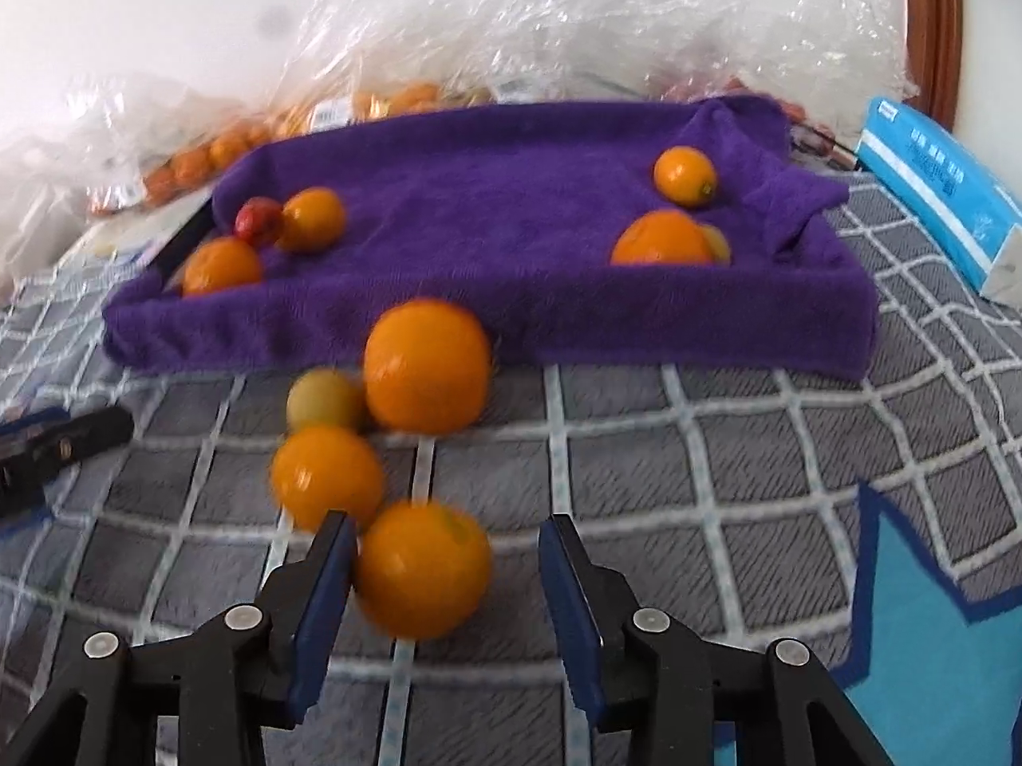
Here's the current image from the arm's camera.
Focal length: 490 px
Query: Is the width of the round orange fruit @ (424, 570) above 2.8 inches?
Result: no
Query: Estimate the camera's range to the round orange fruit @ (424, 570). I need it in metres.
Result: The round orange fruit @ (424, 570) sits about 0.098 metres away.
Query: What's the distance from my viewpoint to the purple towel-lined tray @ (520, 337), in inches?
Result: That's 6.4 inches.
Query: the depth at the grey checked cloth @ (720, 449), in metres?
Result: Depth: 0.135 metres.
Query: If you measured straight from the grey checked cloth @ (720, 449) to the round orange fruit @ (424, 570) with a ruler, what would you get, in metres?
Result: About 0.098 metres.
